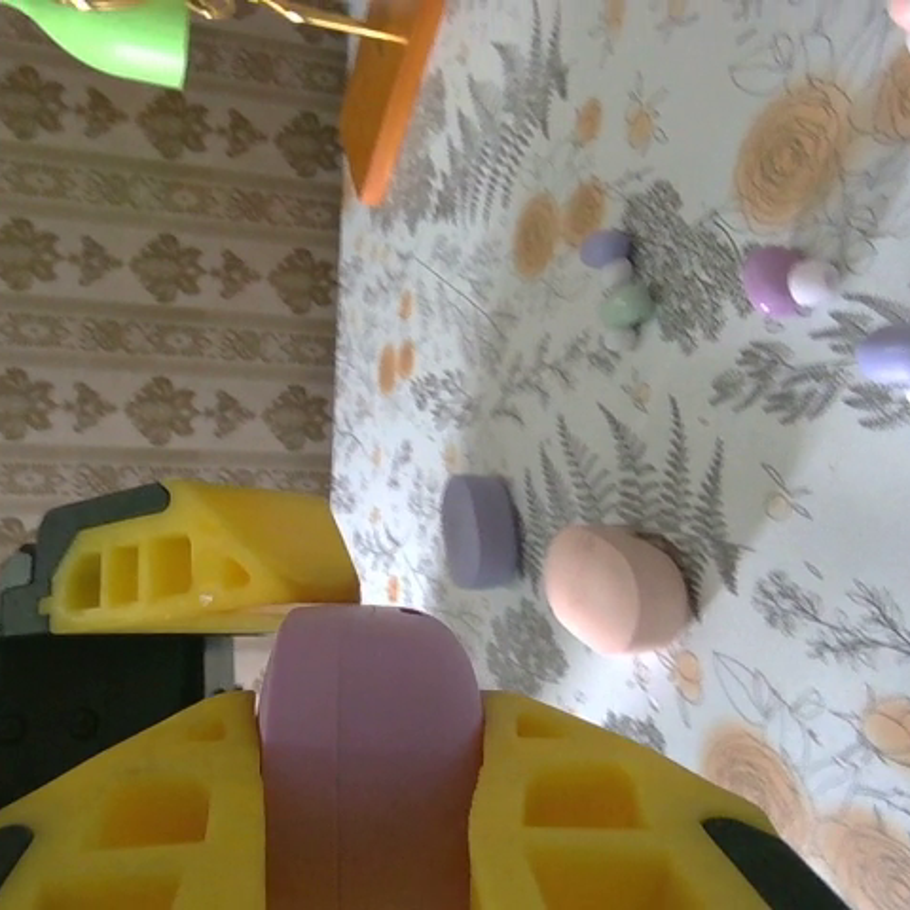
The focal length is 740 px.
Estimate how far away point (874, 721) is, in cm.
18.9
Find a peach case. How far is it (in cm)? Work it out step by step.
Location: (615, 590)
Edges: (618, 527), (618, 655)
Size in pixels = 655 - 527 = 128 px
Physical size ~ 4.5 cm
Depth = focal length * physical size / size in pixels = 740 * 4.5 / 128 = 26.0 cm
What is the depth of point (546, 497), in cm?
34.2
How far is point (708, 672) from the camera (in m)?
0.244
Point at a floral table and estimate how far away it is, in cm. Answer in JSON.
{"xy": [808, 626], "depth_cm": 20.8}
